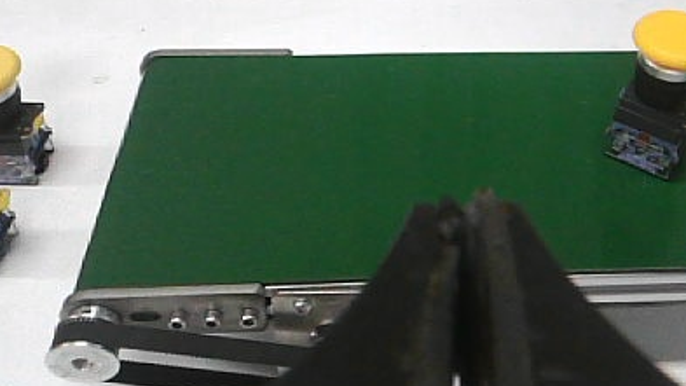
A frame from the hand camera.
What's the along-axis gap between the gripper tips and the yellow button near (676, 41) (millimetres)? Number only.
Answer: 269
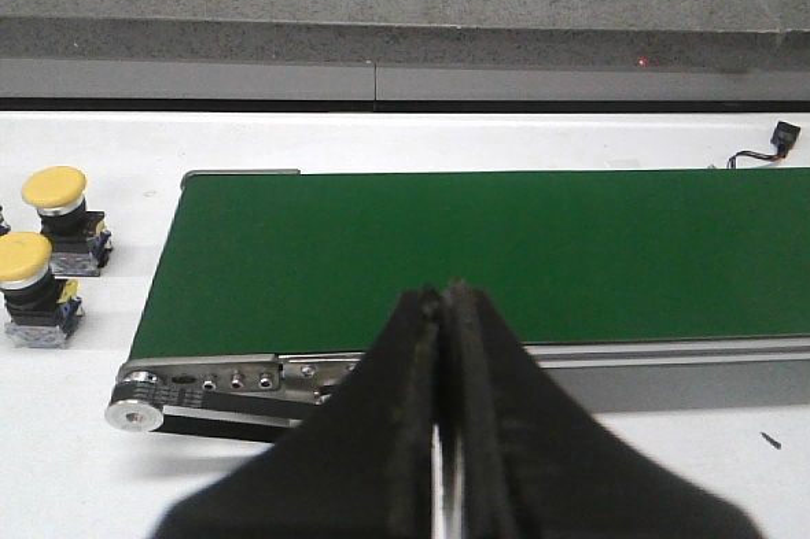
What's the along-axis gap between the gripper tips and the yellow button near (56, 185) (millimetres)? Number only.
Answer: 317
